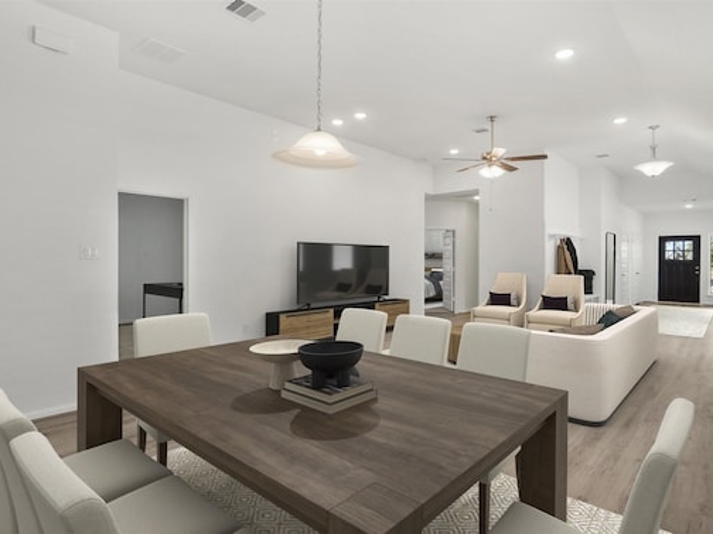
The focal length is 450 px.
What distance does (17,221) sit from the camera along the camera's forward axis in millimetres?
3373

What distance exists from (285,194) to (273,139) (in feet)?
2.33

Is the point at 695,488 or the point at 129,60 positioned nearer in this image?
the point at 695,488

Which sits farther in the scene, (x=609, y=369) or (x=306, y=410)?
(x=609, y=369)

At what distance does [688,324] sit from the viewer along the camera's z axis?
7.95 metres

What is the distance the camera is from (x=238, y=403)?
1.58 metres

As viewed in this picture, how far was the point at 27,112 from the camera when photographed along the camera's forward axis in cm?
341

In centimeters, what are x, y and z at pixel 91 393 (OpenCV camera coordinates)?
(-117, 56, 206)

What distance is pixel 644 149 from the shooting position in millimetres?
7140

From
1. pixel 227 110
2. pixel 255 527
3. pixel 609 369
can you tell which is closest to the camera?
pixel 255 527

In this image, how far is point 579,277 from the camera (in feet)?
21.5

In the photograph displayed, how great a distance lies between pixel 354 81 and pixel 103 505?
4418 millimetres

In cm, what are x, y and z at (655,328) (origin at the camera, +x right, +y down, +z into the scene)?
(335, 69, 487)

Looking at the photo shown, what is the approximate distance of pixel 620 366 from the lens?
136 inches

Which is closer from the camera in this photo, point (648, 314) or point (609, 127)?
point (648, 314)

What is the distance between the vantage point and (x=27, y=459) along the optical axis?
891mm

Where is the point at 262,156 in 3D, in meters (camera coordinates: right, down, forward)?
(-1.18, -1.40, 5.74)

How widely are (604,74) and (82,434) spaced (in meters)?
4.92

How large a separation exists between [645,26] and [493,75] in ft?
4.74

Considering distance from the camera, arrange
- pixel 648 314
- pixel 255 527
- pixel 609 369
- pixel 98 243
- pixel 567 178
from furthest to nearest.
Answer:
pixel 567 178 > pixel 648 314 > pixel 98 243 > pixel 609 369 > pixel 255 527

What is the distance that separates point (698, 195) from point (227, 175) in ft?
32.6

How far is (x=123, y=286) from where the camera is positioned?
7693 mm

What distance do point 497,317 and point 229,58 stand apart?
4.86m
